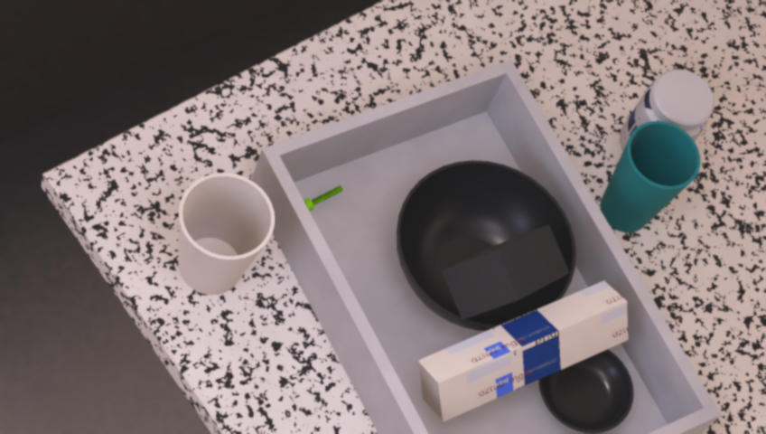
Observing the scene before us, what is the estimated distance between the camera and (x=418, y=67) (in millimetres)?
1909

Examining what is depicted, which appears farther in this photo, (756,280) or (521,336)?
(756,280)

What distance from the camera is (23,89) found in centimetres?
248.4

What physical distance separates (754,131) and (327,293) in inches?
19.65

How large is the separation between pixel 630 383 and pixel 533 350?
4.83 inches

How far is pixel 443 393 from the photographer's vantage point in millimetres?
1680

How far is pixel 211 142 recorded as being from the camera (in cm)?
182.4

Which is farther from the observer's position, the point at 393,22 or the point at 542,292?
the point at 393,22

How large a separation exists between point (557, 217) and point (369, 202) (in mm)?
172

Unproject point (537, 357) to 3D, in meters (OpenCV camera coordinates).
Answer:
(0.132, 0.121, 1.714)

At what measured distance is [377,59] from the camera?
6.244 ft

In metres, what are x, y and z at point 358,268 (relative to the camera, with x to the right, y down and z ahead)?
(-0.022, 0.047, 1.795)

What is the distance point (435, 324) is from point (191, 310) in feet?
0.718

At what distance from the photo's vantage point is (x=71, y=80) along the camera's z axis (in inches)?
100.26

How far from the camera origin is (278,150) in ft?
5.737

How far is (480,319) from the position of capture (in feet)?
5.852
